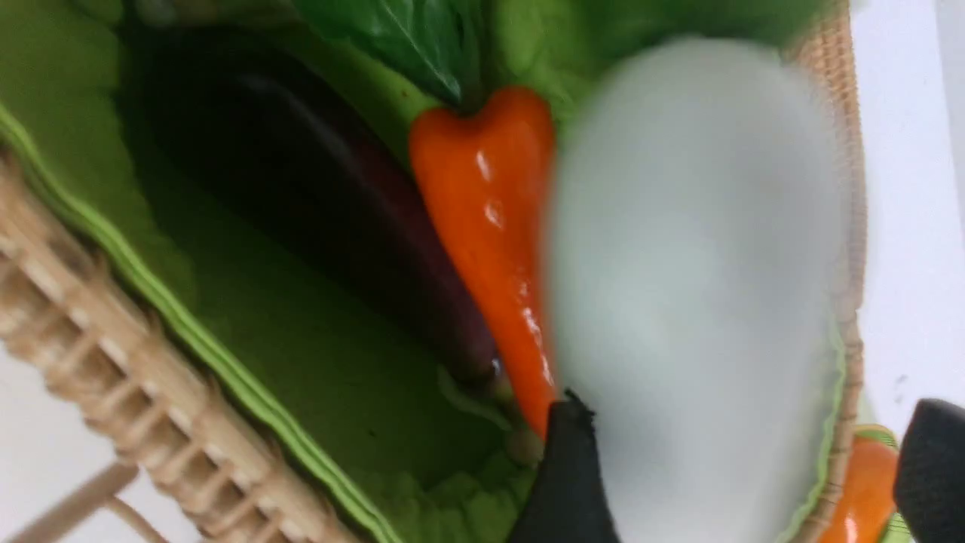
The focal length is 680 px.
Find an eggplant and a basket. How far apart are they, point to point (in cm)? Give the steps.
Eggplant: pixel (262, 134), depth ≈ 18.1 cm
Basket: pixel (75, 329), depth ≈ 9.0 cm
Offset in the image plane ≈ 4.5 cm
Depth offset = 18.1 - 9.0 = 9.1 cm
Total distance = sqrt(offset in the image plane^2 + depth offset^2) = sqrt(4.5^2 + 9.1^2) = 10.2 cm
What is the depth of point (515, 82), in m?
0.232
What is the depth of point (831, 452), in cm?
21.0
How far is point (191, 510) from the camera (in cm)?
11.0
